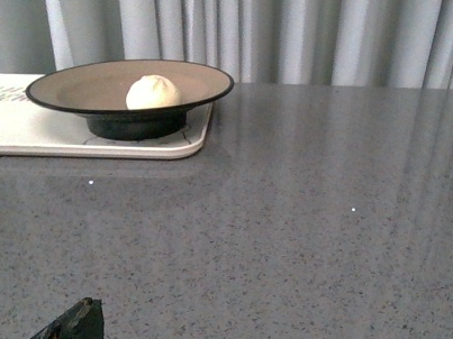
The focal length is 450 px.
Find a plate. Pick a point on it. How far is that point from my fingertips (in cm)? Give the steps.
Where the fingertips would meet: pixel (273, 312), depth ≈ 10.0 cm
Plate: pixel (92, 91), depth ≈ 54.9 cm
Forward = object depth - fingertip depth = 54.9 - 10.0 = 44.9 cm
Right of the fingertips ≈ -18.7 cm
Down from the fingertips ≈ -17.1 cm
Total distance = √(forward² + right² + down²) = √(44.9² + (-18.7)² + (-17.1)²) = 51.6 cm
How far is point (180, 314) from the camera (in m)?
0.258
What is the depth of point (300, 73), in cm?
71.7
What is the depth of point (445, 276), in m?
0.295
